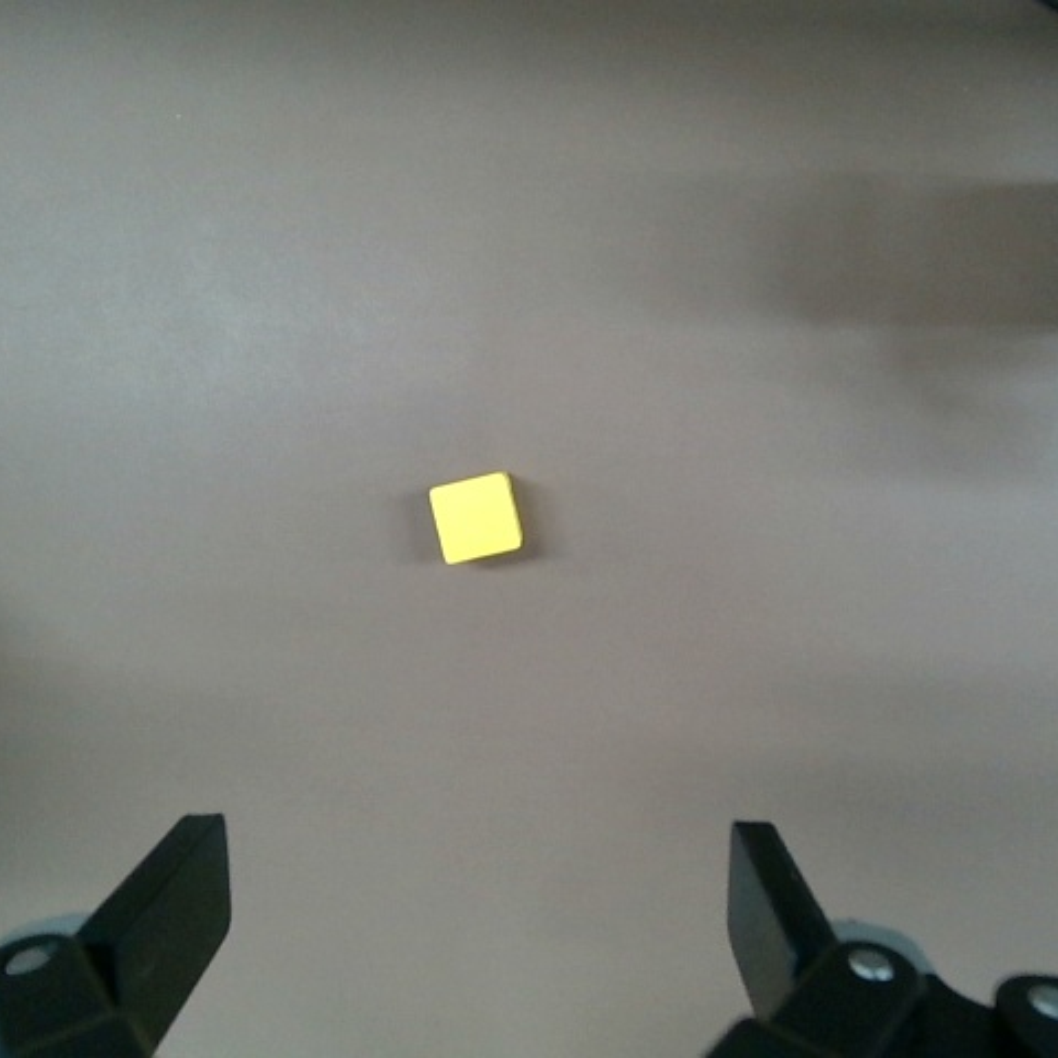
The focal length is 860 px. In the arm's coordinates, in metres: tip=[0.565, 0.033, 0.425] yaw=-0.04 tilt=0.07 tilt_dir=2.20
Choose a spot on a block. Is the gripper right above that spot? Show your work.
Block: pixel (474, 519)
Where the gripper would land: (549, 581)
Offset right in the picture: about -0.046 m
Offset up in the picture: about 0.045 m
Picture right, in the arm's axes = (cos(yaw), sin(yaw)) = (cos(-0.04), sin(-0.04)) = (0.999, -0.040)
Picture up, in the arm's axes = (-sin(yaw), cos(yaw)) = (0.040, 0.999)
Move = offset right * picture right + offset up * picture up = -0.046 * (0.999, -0.040) + 0.045 * (0.040, 0.999) = (-0.044, 0.047) m
Goal = tip + move = (0.565, 0.033) + (-0.044, 0.047) = (0.521, 0.080) m
Length of the move = sqrt((-0.044)^2 + 0.047^2) = 0.064 m
Lined up (within 0.02 m)? 0.064 >= 0.02, so no
